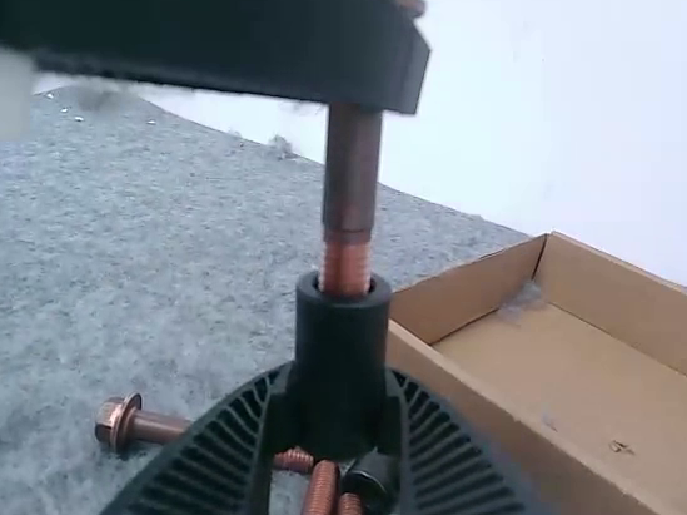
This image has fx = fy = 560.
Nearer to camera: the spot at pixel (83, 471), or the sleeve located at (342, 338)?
sleeve located at (342, 338)
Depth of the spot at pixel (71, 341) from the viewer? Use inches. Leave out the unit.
10.0
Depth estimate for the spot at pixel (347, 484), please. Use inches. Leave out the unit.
7.4
